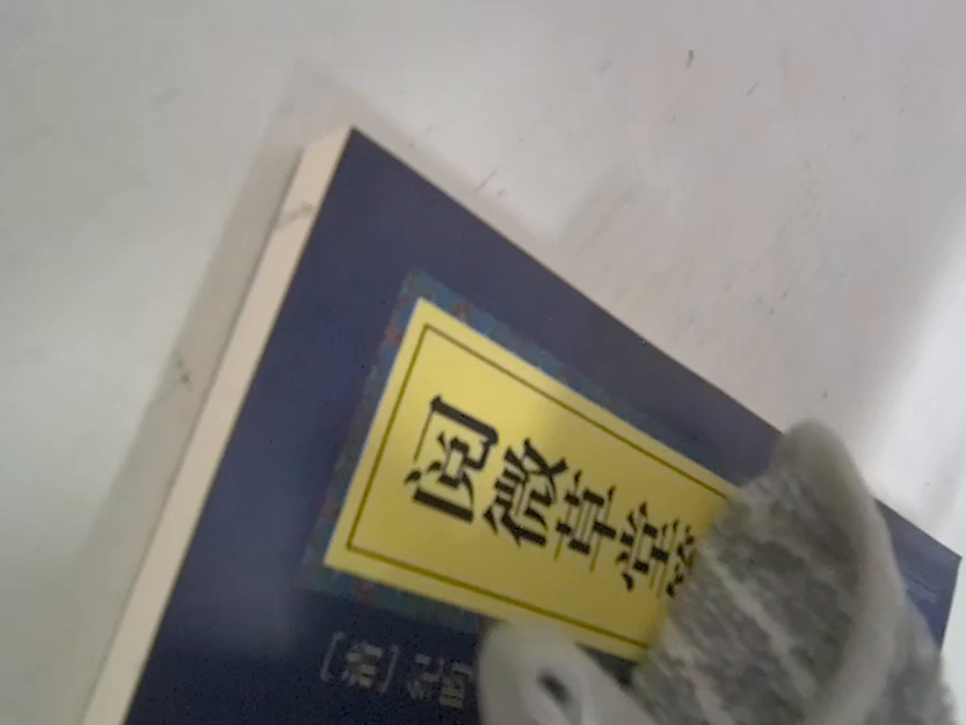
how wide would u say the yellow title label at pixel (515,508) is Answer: Just about 3.0 cm.
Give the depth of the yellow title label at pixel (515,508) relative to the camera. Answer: Around 10.4 cm.
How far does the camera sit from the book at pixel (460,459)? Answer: The depth is 9.9 cm.
